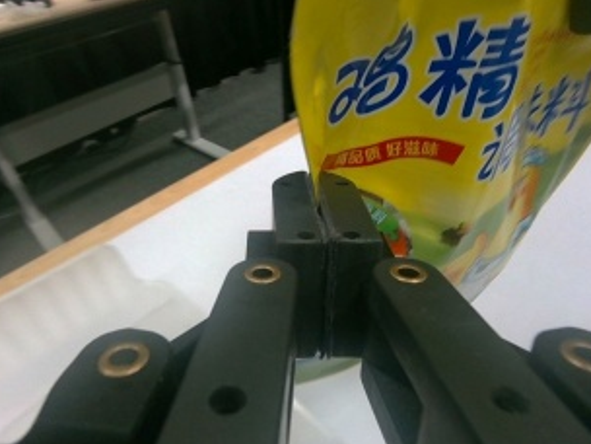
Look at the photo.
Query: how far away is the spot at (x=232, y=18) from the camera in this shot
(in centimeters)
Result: 223.7 cm
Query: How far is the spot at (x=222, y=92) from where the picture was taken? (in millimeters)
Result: 2432 mm
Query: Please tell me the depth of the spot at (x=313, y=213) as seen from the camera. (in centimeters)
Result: 9.4 cm
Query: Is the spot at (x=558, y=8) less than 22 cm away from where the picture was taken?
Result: yes
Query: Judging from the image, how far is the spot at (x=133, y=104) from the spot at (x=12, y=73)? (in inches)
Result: 17.7 in
